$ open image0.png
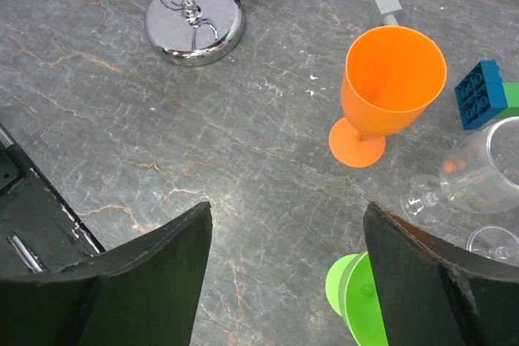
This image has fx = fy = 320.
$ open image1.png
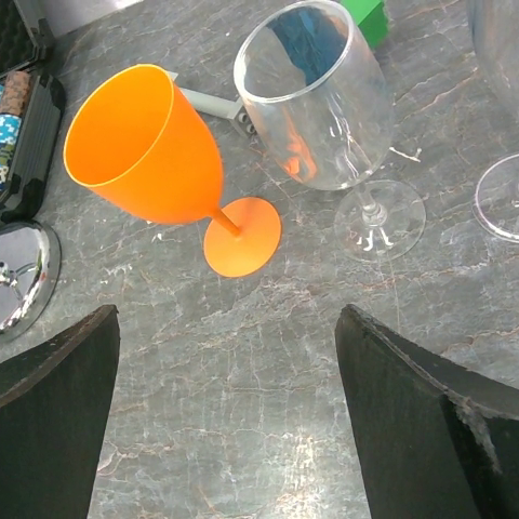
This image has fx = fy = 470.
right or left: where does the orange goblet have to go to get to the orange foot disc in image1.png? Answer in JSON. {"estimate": "right"}
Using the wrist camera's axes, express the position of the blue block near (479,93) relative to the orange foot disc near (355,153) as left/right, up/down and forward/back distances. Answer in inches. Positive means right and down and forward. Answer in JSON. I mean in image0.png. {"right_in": 5.8, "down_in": -2.9, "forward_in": -1.0}
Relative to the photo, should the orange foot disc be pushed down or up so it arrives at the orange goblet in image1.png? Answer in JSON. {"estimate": "up"}
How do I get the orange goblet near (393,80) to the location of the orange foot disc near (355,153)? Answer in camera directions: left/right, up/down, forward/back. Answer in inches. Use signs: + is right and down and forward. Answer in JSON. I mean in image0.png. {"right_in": -0.8, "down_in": 2.7, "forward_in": 3.6}
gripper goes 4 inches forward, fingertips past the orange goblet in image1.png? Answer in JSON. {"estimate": false}
